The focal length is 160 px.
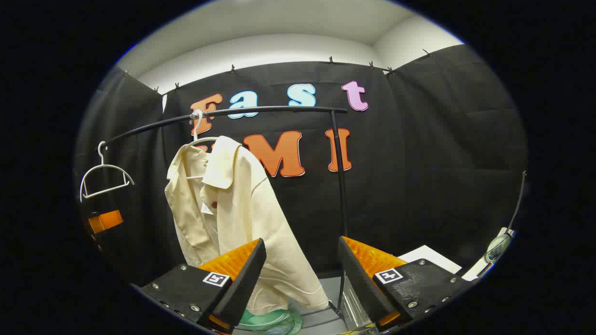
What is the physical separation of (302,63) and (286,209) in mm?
1328

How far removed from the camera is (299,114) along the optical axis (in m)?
1.01

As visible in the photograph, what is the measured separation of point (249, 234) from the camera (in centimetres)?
25.4

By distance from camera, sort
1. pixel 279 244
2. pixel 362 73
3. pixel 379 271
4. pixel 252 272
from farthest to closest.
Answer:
pixel 362 73, pixel 279 244, pixel 252 272, pixel 379 271

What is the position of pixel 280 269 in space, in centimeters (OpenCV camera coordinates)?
(-3.5, 23.4, 24.1)

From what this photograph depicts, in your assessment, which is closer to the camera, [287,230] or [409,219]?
[287,230]

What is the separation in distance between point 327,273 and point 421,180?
1.28m

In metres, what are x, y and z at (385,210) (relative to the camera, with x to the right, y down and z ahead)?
(0.713, 0.392, 1.051)

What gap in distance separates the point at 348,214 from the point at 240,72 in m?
1.57

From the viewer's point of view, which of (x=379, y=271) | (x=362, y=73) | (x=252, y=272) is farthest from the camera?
(x=362, y=73)

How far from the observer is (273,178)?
39.60 inches

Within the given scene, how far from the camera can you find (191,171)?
0.36 meters

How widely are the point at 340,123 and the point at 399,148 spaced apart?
547 millimetres

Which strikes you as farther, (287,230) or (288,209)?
(288,209)

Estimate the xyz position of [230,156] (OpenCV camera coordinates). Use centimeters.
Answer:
(-12.3, -2.3, 25.7)

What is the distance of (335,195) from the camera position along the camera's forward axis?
1034 mm

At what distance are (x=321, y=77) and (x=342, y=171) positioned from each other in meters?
0.96

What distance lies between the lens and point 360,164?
1.03m

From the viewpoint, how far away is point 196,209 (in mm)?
363

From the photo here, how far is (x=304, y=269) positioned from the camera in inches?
10.09

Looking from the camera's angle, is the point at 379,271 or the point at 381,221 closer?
the point at 379,271

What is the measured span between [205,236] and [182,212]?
0.366 ft

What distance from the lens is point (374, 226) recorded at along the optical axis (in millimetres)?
1060
